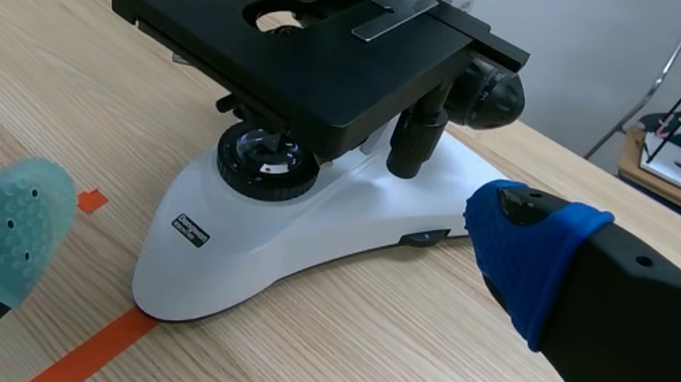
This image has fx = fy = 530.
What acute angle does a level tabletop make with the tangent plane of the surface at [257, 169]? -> About 17°
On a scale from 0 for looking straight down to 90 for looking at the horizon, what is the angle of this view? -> About 46°
